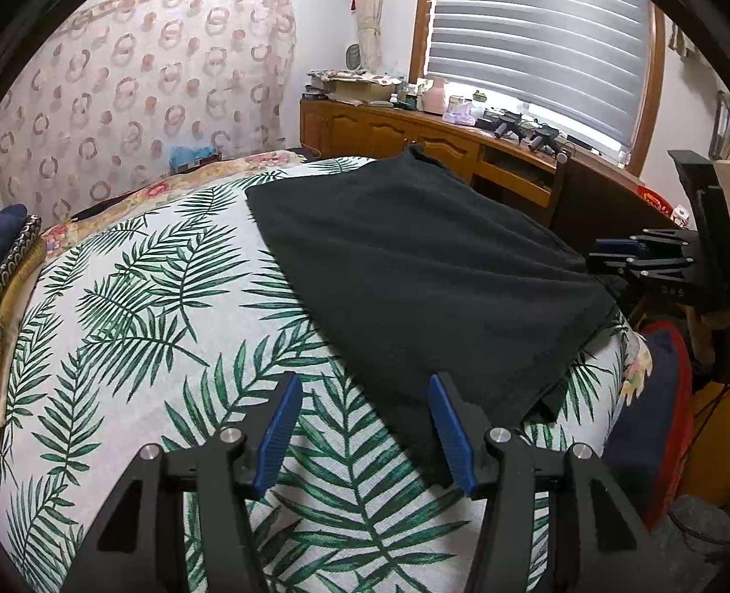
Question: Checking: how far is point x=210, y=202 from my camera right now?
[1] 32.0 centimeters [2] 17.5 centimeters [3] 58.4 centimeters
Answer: [1] 32.0 centimeters

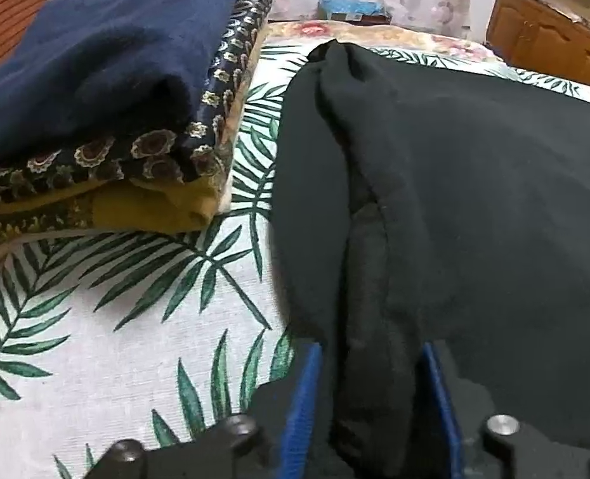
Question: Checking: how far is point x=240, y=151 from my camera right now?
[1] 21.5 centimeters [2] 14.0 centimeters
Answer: [1] 21.5 centimeters

